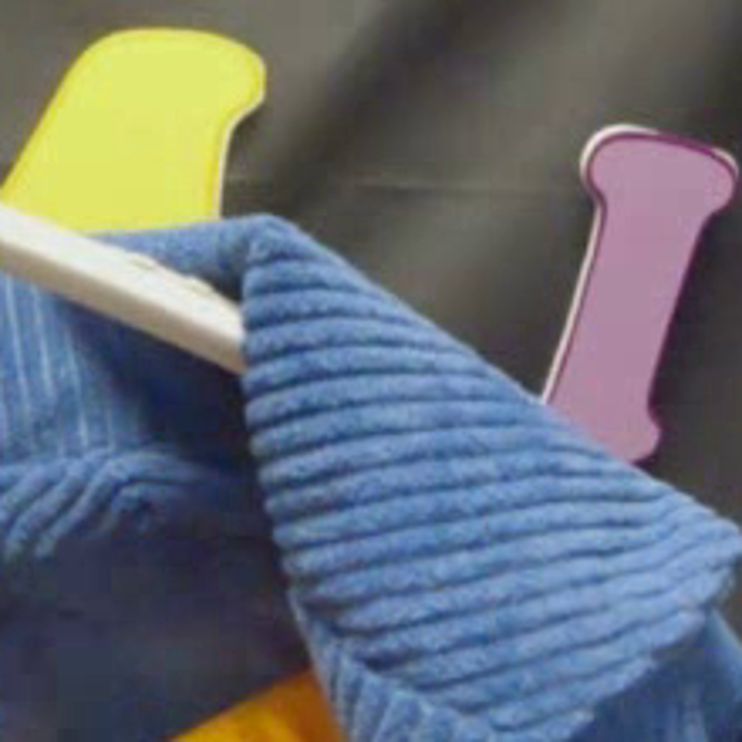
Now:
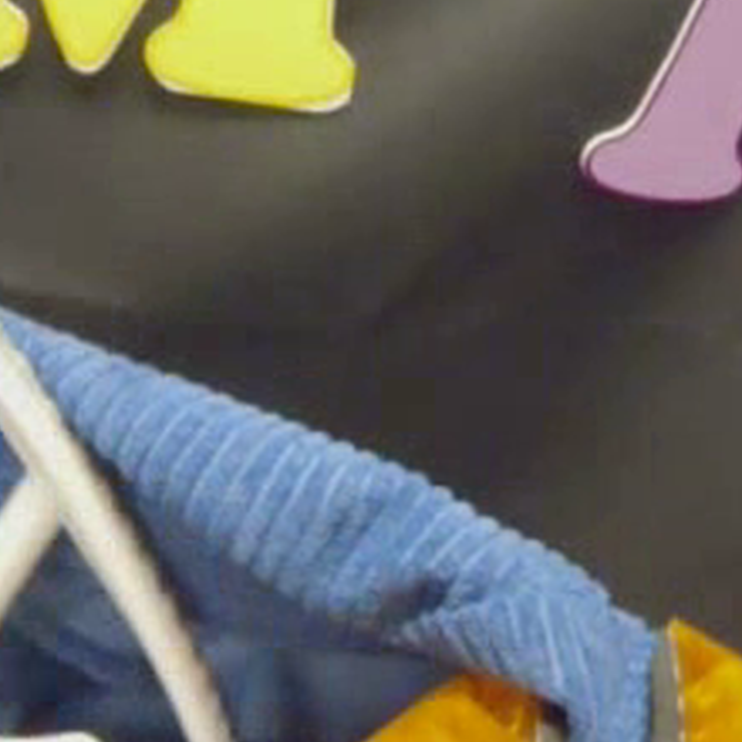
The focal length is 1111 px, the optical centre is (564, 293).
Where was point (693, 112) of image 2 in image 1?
[600, 380]
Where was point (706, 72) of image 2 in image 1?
[605, 339]
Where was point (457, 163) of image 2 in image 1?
hidden
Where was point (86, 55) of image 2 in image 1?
out of view
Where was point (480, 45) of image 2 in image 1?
hidden
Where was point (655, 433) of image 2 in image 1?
hidden
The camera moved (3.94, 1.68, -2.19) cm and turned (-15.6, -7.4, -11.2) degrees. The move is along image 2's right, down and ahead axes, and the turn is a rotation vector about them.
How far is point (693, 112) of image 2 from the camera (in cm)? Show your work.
In image 1: (600, 380)
Lens distortion: too large to triangulate
Depth ~ 74.5 cm
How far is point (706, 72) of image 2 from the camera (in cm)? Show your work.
In image 1: (605, 339)
Lens distortion: too large to triangulate
Depth ~ 73.4 cm
